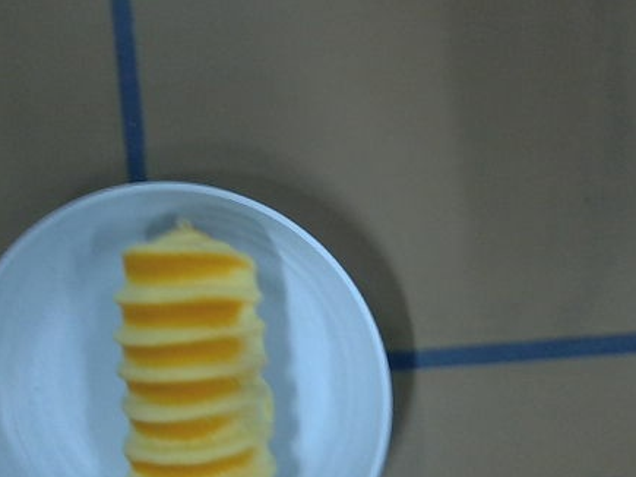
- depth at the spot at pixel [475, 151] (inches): 12.3
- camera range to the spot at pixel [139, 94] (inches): 12.7
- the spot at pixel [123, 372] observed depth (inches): 11.6
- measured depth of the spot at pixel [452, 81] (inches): 12.2
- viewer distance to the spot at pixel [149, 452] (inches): 11.5
